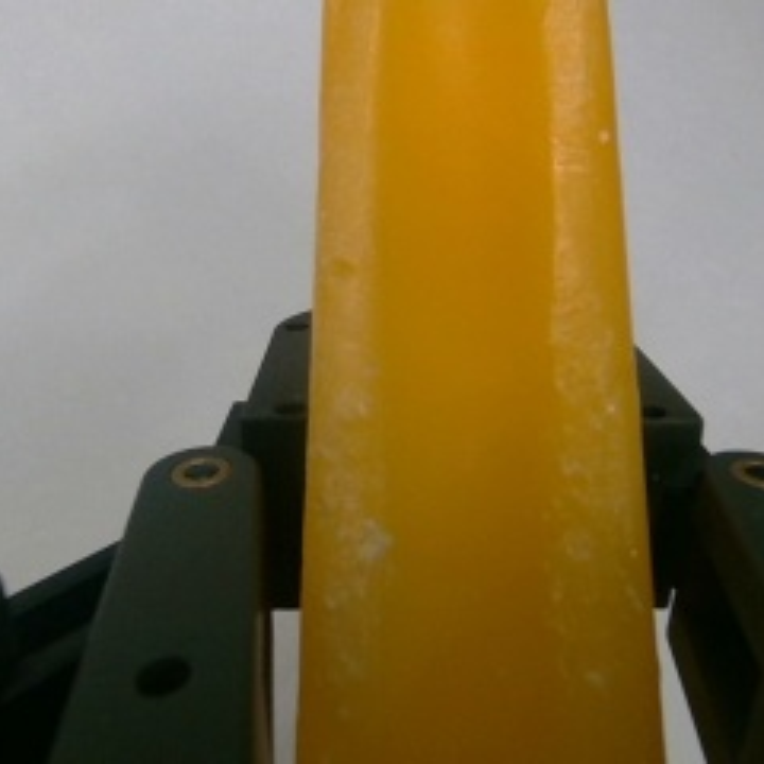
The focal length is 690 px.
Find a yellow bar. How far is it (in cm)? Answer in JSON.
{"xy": [479, 641], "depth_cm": 6.7}
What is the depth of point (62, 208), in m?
0.217
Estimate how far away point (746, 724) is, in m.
0.067
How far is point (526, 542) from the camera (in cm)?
6.9
